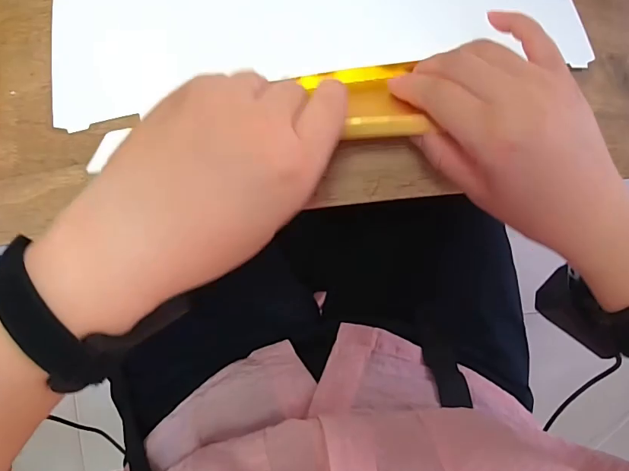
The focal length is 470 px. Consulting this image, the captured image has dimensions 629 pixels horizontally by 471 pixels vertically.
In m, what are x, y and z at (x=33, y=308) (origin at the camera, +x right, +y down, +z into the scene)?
(-0.102, 0.027, 0.147)

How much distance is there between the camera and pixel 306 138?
7.22 inches

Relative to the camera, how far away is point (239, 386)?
0.331 meters

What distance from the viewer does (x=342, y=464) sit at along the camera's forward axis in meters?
0.232

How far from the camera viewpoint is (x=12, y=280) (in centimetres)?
15.1

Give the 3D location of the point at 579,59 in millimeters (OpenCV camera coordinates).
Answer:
(183, -118, 264)

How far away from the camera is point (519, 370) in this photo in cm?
45.1

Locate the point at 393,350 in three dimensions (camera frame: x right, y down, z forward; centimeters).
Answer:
(6.6, 9.2, 37.0)

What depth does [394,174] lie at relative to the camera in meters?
0.267

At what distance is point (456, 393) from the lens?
0.338m

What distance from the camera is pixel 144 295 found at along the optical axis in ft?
0.559

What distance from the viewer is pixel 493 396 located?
1.185 feet
